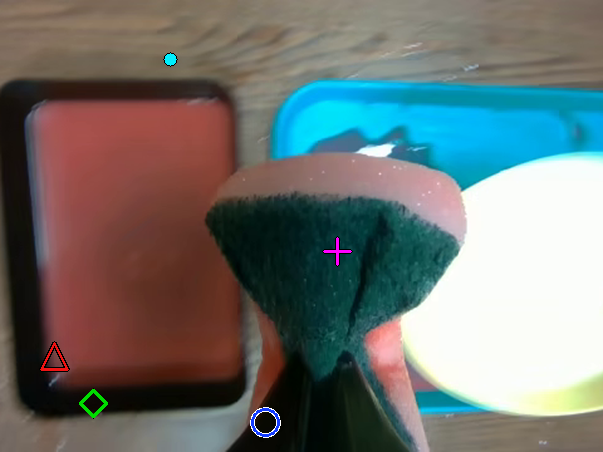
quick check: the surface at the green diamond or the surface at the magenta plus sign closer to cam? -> The surface at the magenta plus sign
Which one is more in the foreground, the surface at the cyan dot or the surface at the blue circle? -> The surface at the blue circle
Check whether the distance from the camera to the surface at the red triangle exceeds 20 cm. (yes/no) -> Yes
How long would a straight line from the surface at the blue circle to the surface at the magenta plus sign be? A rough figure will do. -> 3 cm
